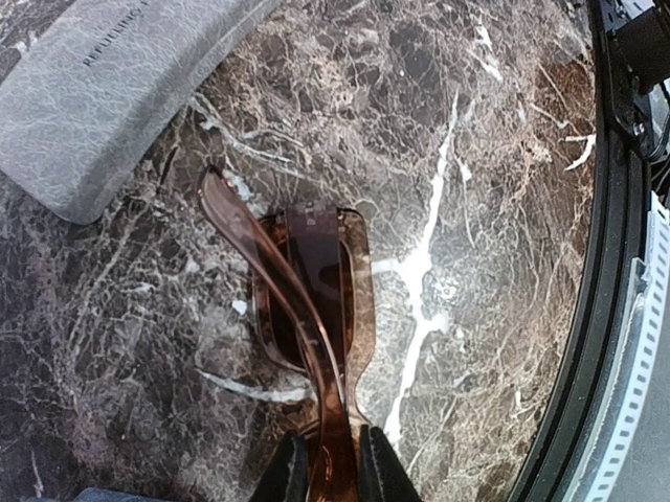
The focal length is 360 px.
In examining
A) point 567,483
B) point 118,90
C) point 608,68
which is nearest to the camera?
point 118,90

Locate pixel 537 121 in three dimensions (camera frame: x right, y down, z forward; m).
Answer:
(0.130, -0.081, 0.185)

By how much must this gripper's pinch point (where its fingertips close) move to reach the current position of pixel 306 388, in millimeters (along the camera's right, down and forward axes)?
(-11, 1, 47)

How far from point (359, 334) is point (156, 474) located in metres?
0.108

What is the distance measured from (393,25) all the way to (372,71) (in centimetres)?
3.9

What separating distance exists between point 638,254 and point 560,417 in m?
0.137

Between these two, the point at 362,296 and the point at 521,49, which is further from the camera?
the point at 521,49

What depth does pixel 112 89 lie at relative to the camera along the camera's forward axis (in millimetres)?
101

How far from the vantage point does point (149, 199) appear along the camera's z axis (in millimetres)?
133

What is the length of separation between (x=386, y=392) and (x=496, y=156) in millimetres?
133

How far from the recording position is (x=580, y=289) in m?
0.180

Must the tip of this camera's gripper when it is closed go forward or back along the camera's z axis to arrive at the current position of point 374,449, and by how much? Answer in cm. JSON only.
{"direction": "back", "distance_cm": 1.8}

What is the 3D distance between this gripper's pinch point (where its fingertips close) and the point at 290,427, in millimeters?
50

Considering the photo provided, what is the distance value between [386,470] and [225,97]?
150 millimetres

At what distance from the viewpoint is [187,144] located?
13.9cm

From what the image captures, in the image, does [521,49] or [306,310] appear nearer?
[306,310]

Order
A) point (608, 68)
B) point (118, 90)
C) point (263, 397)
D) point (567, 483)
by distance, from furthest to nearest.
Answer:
point (608, 68)
point (567, 483)
point (263, 397)
point (118, 90)

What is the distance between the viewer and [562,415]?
169 millimetres

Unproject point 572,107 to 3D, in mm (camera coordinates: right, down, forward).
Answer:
(173, -102, 197)

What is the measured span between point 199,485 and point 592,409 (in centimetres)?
23.2

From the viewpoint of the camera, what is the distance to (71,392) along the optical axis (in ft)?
0.382

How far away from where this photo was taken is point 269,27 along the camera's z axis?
15.3cm

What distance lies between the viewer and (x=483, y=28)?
186mm

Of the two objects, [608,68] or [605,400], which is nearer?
[605,400]

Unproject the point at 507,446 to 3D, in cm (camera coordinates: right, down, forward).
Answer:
(9.8, 10.5, 15.8)

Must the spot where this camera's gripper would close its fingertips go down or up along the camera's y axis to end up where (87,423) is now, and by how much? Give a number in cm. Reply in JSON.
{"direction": "down", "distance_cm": 1.8}

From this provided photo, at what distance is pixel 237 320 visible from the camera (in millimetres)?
136
